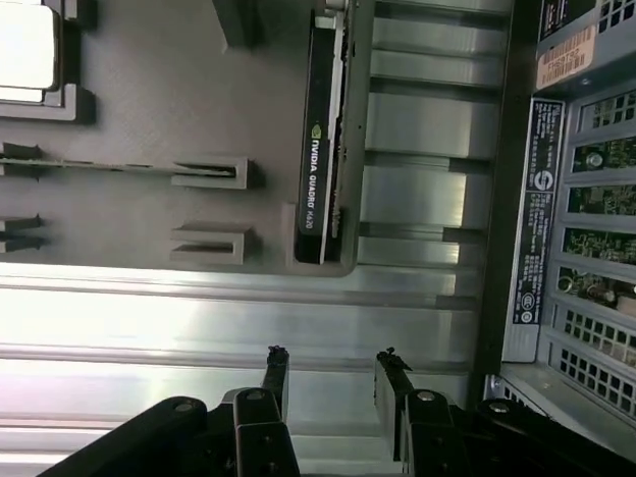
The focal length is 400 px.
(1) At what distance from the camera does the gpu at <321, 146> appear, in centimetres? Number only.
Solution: 14.1
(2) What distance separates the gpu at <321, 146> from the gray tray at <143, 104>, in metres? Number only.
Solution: 0.118
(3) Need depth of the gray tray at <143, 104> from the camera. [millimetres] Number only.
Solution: 205
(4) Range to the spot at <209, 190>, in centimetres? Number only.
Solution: 21.1
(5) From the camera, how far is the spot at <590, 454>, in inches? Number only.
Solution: 3.1
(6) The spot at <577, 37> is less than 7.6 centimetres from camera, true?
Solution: No
